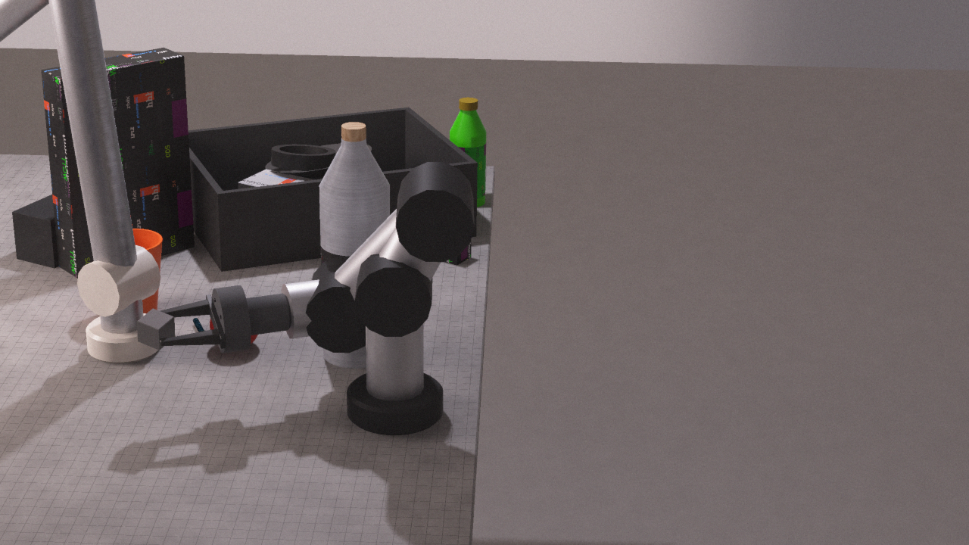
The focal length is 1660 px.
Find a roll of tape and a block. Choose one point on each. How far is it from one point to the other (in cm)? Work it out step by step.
Roll of tape: pixel (301, 157), depth ≈ 253.6 cm
Block: pixel (155, 328), depth ≈ 194.0 cm
Offset across the image ≈ 26.3 cm
Depth offset = 253.6 - 194.0 = 59.6 cm
Straight-line distance = √(offset across the image² + depth offset²) = √(26.3² + 59.6²) = 65.1 cm
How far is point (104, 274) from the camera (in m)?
2.08
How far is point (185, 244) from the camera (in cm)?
248.3
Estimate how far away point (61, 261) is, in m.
2.40
